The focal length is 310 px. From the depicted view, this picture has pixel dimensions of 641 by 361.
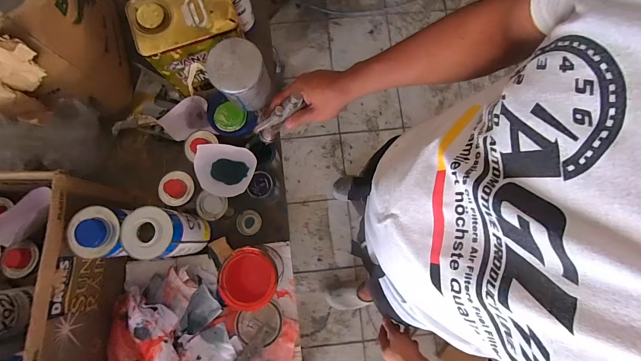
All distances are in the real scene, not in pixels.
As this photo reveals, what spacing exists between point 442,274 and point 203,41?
0.48 metres

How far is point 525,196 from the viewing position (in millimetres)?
223

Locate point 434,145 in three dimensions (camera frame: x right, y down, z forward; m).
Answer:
(0.119, -0.036, 0.324)

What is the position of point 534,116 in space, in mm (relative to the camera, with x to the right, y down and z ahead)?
(151, -45, 219)

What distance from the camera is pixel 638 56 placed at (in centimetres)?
16.6

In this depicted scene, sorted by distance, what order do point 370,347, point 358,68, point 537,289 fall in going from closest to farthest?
point 537,289, point 358,68, point 370,347

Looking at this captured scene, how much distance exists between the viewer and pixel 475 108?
32.2cm

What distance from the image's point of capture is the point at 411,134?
1.519ft

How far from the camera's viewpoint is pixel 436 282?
11.57 inches

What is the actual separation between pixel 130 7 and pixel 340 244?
107.6 cm

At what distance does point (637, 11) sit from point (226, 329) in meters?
0.70

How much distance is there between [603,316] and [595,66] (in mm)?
143

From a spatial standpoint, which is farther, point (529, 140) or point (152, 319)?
point (152, 319)

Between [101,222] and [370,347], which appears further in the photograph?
[370,347]

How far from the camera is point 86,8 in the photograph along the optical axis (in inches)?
23.18

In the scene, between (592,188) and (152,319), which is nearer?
(592,188)

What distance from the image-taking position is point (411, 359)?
53.7cm

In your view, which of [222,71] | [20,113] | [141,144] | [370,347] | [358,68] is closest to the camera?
[222,71]

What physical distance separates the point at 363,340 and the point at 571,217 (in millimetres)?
1226

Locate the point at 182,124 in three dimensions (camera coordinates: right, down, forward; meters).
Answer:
(-0.303, -0.124, 0.685)

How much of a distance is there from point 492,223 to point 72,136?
30.68 inches

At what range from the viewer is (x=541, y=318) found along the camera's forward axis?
0.20 meters

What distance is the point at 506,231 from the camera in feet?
0.76
